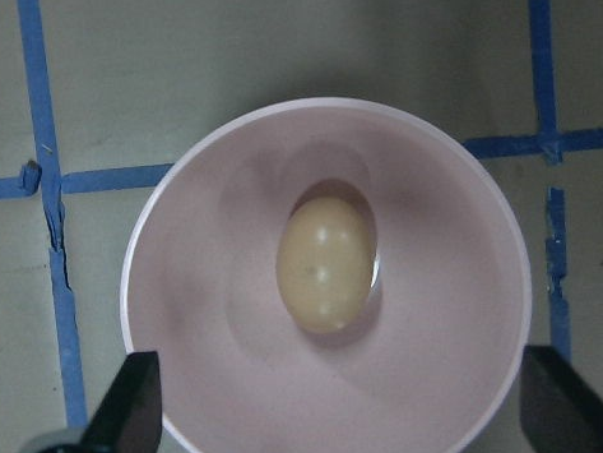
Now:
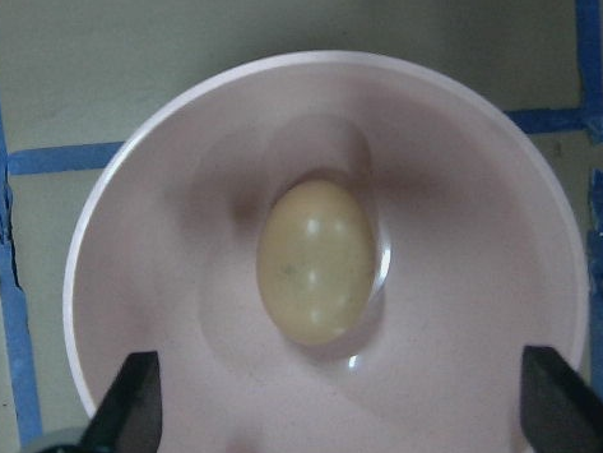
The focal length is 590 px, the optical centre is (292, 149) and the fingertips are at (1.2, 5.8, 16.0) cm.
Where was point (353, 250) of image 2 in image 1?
[354, 255]
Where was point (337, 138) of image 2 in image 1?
[341, 162]
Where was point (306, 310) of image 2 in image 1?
[316, 304]
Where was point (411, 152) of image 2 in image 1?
[399, 174]
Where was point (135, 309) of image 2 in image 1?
[172, 306]
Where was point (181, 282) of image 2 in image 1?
[211, 282]
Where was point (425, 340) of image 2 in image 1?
[410, 330]
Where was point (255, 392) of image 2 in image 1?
[270, 374]
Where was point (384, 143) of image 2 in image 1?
[378, 166]
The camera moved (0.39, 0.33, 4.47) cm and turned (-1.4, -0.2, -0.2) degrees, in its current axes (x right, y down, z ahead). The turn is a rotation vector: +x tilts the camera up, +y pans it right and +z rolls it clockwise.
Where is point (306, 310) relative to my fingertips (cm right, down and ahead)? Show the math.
Match in image 1: (316, 304)
Lens distortion: small
With the camera's turn undone = (316, 304) rotated by (1.4, 0.2, 0.2) degrees = (317, 289)
Shift in y = 289 − 310 = -21 px
Pixels from centre = 289 − 149 = 140 px
Depth = (focal length × move down − pixels from centre × move ahead) ÷ shift = (590 × 0.33 − 140 × 4.47) ÷ (-21) = (194.7 − 625.8) ÷ (-21) = -431.1 ÷ (-21) = 20.5 cm
Right of the camera = (x − centre x) × depth ÷ focal length = (306 − 292) × 20.5 ÷ 590 = 0.5 cm
Down from the camera = (y − centre y) × depth ÷ focal length = (310 − 149) × 20.5 ÷ 590 = 5.6 cm
Offset = (right, down, depth) − fingertips = (0.5, 5.6, 20.5) − (1.2, 5.8, 16.0) = (-0.7, -0.2, 4.5) cm
Between the fingers? no
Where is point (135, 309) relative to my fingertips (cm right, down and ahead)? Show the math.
Match in image 1: (172, 306)
Lens distortion: small
With the camera's turn undone = (172, 306) rotated by (1.4, 0.2, 0.2) degrees = (174, 290)
Shift in x = 174 − 135 = 39 px
Pixels from centre = 174 − 292 = -118 px
Depth = (focal length × move right − pixels from centre × move ahead) ÷ shift = (590 × 0.39 − (-118) × 4.47) ÷ 39 = (230.1 − (-527.46)) ÷ 39 = 757.56 ÷ 39 = 19.4 cm
Right of the camera = (x − centre x) × depth ÷ focal length = (135 − 292) × 19.4 ÷ 590 = -5.2 cm
Down from the camera = (y − centre y) × depth ÷ focal length = (309 − 149) × 19.4 ÷ 590 = 5.3 cm
Offset = (right, down, depth) − fingertips = (-5.2, 5.3, 19.4) − (1.2, 5.8, 16.0) = (-6.4, -0.5, 3.4) cm
Between the fingers? no
